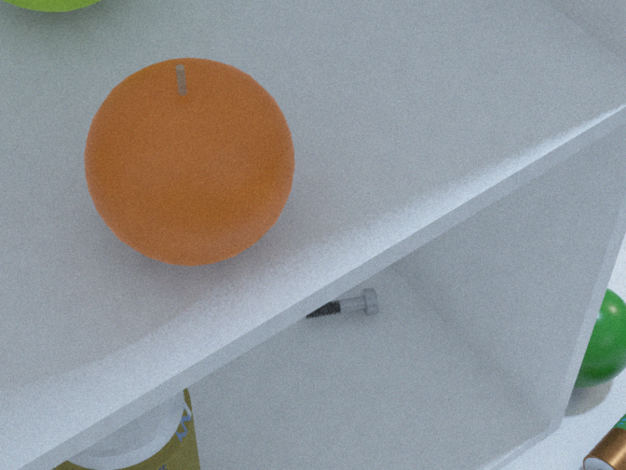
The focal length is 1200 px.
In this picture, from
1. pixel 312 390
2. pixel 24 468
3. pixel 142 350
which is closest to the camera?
pixel 24 468

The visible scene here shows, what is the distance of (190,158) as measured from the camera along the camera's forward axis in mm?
341

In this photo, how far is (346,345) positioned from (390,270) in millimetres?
58

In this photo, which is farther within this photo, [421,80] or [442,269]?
[442,269]

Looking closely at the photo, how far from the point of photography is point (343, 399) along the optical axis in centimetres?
64.1

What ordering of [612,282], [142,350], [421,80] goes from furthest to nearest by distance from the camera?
[612,282] > [421,80] > [142,350]

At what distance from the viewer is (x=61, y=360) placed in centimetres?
36.2

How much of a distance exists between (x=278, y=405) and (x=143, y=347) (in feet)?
0.921

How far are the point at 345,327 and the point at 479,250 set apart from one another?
0.104m

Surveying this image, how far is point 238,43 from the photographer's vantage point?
1.477ft

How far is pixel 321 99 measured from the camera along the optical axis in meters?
0.432

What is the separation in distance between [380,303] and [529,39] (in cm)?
25.8

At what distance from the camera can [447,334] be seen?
26.28 inches

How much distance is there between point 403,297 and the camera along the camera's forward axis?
2.240ft

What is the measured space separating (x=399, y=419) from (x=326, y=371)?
0.048 metres

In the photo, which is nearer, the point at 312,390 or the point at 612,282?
the point at 312,390

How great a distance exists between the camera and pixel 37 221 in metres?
0.396

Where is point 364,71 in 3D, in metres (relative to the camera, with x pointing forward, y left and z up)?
(0.441, -0.019, 0.060)

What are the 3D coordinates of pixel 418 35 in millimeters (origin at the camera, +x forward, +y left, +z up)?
(453, -40, 75)

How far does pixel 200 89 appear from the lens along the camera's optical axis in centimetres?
35.0

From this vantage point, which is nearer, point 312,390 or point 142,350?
point 142,350

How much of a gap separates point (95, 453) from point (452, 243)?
0.230 metres

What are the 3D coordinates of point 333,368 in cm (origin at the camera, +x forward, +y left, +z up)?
(65.3, -1.1, -7.3)
